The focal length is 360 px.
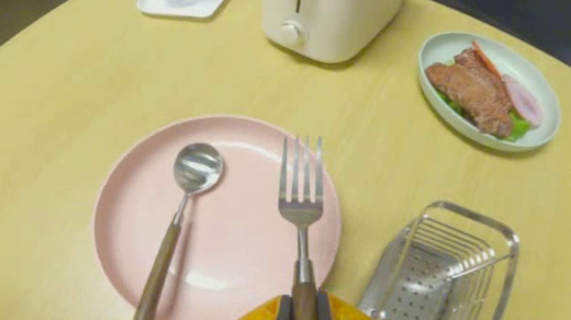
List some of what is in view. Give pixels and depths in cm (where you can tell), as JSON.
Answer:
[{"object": "pink plate", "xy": [246, 265], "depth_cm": 27.9}, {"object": "fork", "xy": [301, 210], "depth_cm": 19.0}, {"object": "wire holder", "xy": [444, 276]}, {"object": "spoon", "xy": [179, 223], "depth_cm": 27.9}]

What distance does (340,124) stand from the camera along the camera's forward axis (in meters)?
0.372

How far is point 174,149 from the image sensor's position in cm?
33.0

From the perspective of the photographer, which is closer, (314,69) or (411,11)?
(314,69)

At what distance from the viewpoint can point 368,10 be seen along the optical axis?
361 mm

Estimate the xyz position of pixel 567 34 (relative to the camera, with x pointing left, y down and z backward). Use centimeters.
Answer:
(-54.2, -28.3, -49.7)

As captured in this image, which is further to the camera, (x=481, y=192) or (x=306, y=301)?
(x=481, y=192)

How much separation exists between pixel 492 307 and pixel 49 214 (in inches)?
17.13

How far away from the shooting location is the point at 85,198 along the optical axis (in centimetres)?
31.5

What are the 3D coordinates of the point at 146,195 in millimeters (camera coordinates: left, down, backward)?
(127, 37, -309)

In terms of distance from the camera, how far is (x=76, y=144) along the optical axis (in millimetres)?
351

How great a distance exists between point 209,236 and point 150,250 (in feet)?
0.174

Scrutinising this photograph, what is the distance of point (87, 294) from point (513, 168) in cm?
45.6

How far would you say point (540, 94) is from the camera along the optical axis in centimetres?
39.5

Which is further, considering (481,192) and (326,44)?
(326,44)

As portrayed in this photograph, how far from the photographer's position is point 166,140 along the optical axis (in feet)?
1.066

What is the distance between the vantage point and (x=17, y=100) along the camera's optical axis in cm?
39.0

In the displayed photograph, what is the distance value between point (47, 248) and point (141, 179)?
0.425ft
